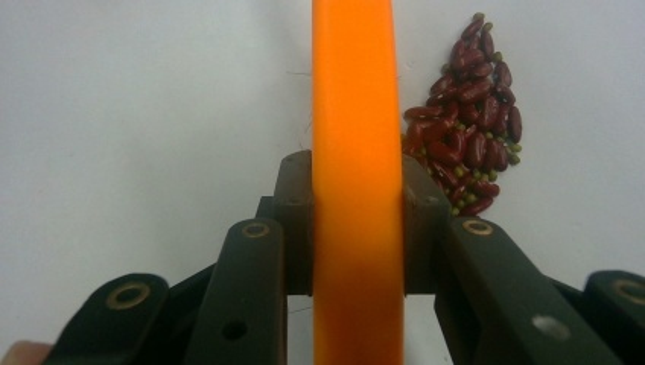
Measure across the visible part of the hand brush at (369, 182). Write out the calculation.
Physical size ≈ 2.2 cm
Endpoints: (312, 182), (402, 182)
Apparent size = 402 − 312 = 90 px
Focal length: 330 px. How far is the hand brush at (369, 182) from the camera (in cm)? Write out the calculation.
Depth = focal length × physical size / apparent size = 330 × 2.2 / 90 = 8.1 cm
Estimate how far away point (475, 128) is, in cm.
15.3
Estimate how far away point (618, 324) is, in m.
0.053
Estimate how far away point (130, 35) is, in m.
0.183
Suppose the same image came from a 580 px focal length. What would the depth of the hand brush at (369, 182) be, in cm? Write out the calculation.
Depth = focal length × physical size / apparent size = 580 × 2.2 / 90 = 14.2 cm
